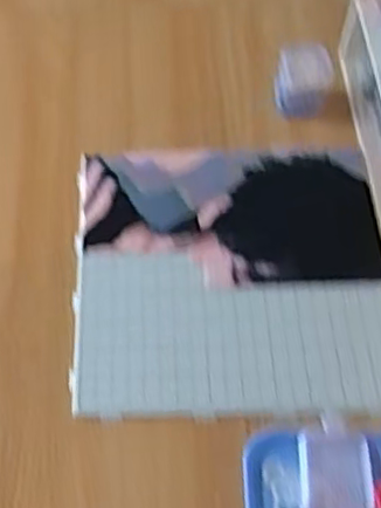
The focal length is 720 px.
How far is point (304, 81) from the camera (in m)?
0.718
